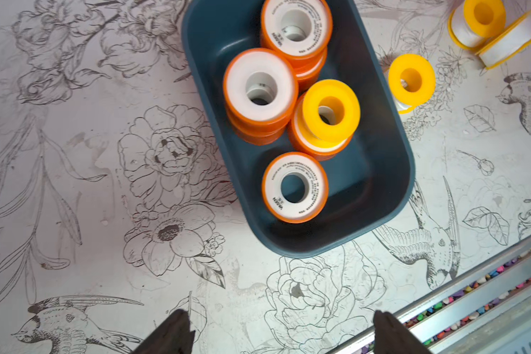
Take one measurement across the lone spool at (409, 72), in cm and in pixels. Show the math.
Real size ≈ 5.8 cm
Edges: (403, 55), (421, 104)
Size in the image = √((421 − 403)² + (104 − 55)²) = 52 px
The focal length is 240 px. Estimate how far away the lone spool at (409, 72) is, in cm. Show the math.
Distance = focal length × real size / size in the image = 240 × 5.8 / 52 = 26.8 cm
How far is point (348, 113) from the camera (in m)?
0.24
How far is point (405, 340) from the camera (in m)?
0.08
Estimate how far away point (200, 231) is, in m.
0.26
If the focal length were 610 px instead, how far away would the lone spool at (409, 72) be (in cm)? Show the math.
Distance = focal length × real size / size in the image = 610 × 5.8 / 52 = 68.0 cm
